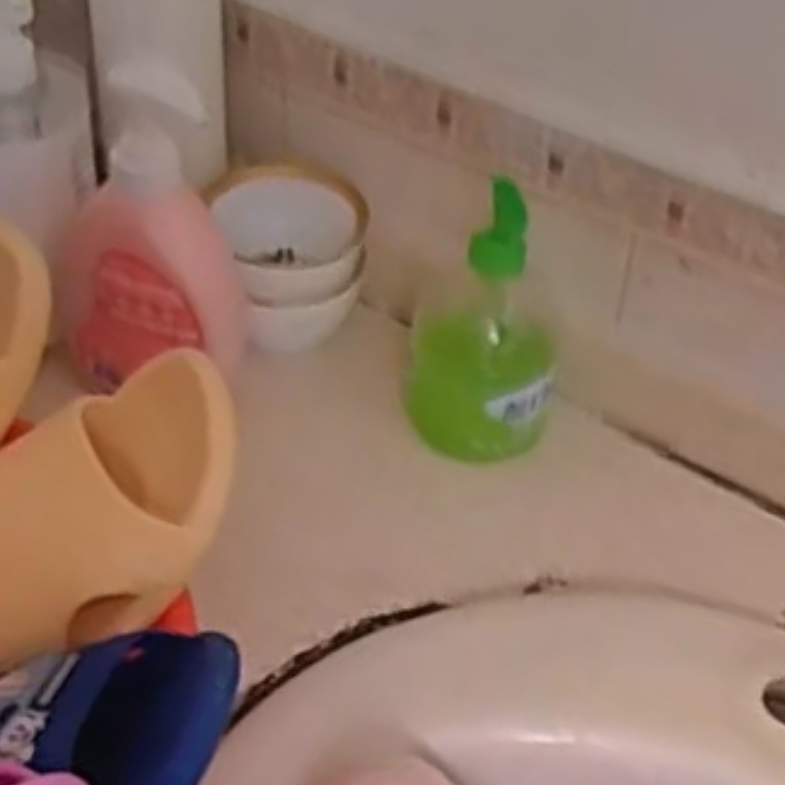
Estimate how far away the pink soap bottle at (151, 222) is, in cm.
72.2
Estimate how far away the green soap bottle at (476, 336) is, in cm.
73.7
